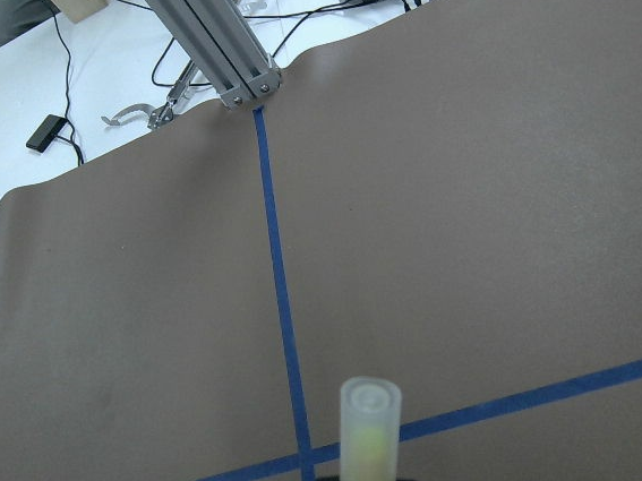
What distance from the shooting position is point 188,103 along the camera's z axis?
793 mm

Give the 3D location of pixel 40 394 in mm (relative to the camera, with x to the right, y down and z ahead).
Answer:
(-263, 144, 493)

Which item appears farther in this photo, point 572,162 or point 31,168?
point 31,168

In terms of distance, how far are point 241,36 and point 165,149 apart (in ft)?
0.538

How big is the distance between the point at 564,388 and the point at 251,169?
1.110 feet

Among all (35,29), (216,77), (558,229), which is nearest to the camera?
(558,229)

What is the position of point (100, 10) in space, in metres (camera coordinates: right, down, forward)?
(-0.459, -0.479, 1.075)

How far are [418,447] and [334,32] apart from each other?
581 mm

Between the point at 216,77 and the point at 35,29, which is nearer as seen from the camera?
the point at 216,77

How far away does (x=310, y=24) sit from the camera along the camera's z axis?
76.0 cm

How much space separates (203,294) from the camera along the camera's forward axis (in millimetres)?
471

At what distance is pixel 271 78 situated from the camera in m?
0.549

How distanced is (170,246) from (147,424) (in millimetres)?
170

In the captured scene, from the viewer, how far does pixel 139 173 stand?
23.32 inches

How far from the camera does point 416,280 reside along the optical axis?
1.291ft

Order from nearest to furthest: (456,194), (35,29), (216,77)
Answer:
(456,194), (216,77), (35,29)

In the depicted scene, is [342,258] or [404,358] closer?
[404,358]

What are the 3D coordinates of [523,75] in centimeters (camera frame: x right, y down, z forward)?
(17.3, -14.1, 44.2)

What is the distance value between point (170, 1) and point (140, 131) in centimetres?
37.8

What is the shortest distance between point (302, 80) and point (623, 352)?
39.2 cm

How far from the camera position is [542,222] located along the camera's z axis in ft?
1.229

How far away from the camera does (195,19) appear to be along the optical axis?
48.4 centimetres

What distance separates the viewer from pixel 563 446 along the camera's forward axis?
1.005 feet
